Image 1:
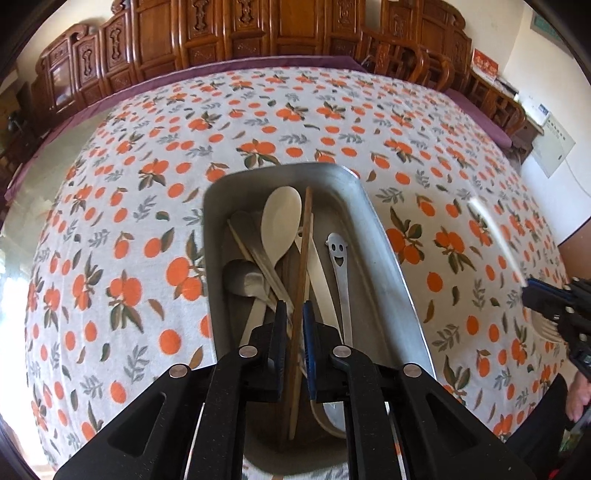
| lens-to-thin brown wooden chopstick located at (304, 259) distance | 170 mm. |
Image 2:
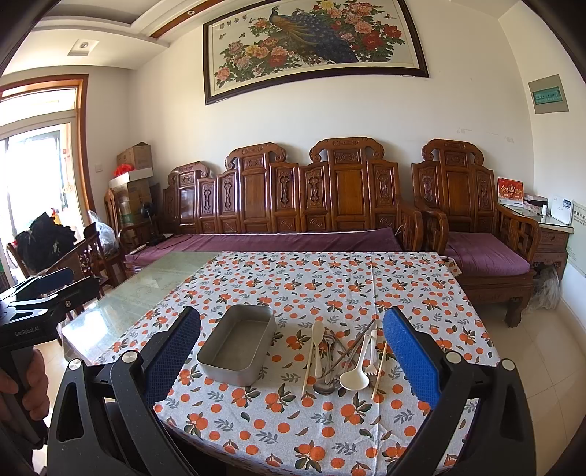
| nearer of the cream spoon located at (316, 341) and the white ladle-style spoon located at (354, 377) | The white ladle-style spoon. |
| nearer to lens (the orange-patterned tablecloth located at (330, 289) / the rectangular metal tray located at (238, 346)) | The rectangular metal tray. |
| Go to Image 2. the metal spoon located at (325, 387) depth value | 352 mm. |
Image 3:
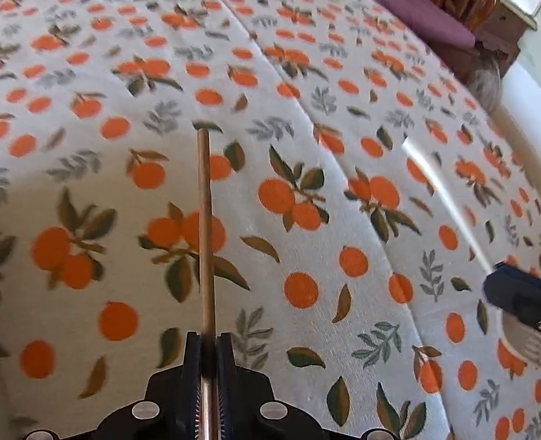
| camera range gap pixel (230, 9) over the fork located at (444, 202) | 83 mm. |
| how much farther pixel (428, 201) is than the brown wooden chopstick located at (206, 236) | 114 mm. |
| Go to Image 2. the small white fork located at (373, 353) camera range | 414 mm. |
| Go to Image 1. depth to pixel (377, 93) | 390 mm. |
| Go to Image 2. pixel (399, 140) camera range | 1325 mm. |
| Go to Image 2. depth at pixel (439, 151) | 1218 mm. |
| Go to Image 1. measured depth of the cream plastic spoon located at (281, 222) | 188 mm. |
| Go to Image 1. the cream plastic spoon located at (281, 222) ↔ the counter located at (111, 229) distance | 201 mm. |
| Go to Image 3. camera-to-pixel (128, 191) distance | 196 mm. |
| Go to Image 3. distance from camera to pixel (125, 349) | 150 mm. |
